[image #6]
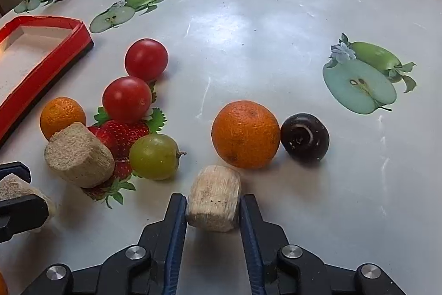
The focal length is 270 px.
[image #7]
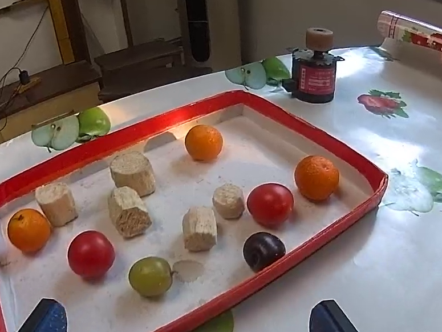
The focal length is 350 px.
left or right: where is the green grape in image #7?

left

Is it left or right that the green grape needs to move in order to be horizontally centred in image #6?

right

